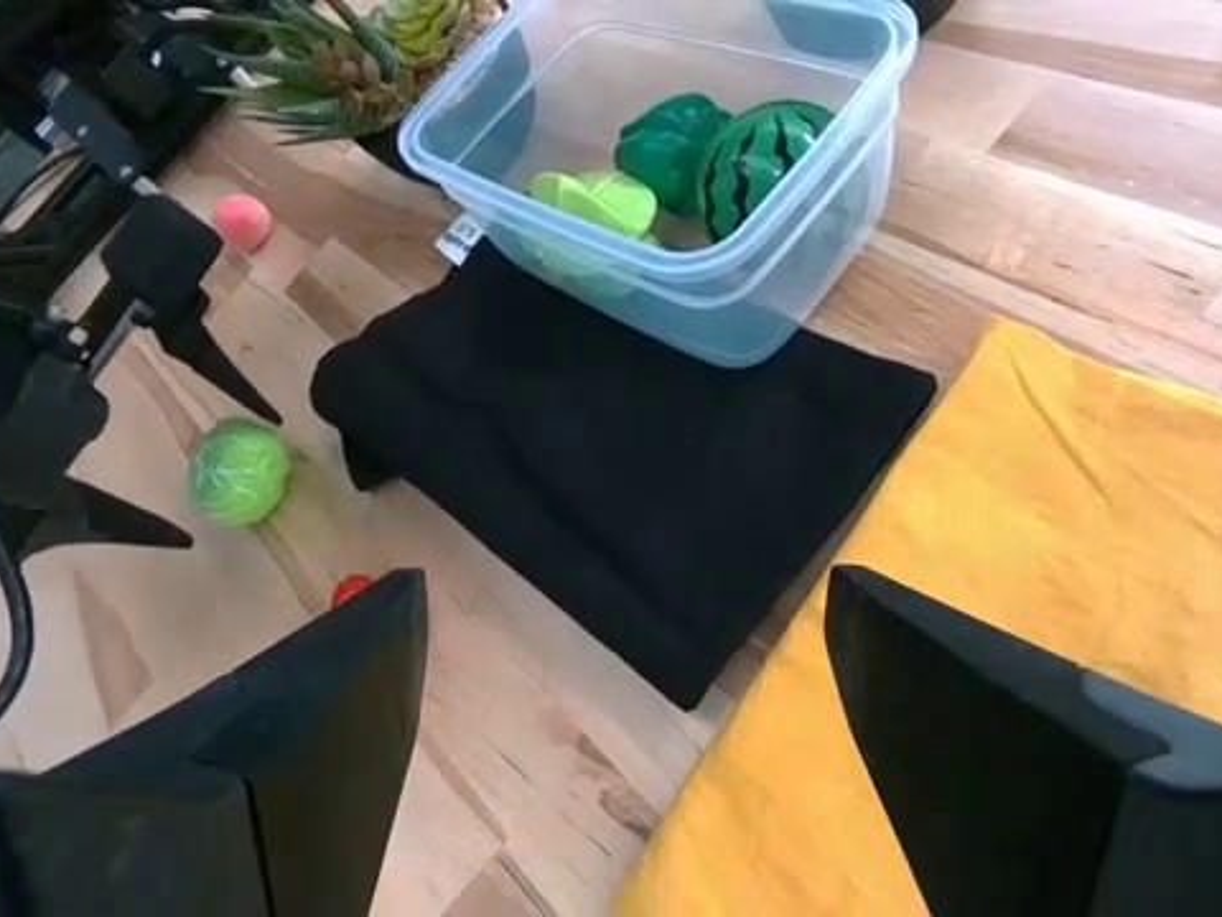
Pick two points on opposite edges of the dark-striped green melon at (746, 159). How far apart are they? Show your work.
True size ~ 4.9 cm
Edge pixels: (701, 212), (796, 103)
Size in the image = sqrt((796 - 701)**2 + (212 - 103)**2) = 145 px
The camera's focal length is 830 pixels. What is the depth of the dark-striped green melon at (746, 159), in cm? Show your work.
Distance from the camera = focal length * true size / size in the image = 830 * 4.9 / 145 = 28.0 cm
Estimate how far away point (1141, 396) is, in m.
0.248
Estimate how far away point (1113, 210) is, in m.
0.288
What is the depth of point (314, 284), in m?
0.476
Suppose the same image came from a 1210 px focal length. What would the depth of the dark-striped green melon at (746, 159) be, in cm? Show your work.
Distance from the camera = focal length * true size / size in the image = 1210 * 4.9 / 145 = 40.9 cm
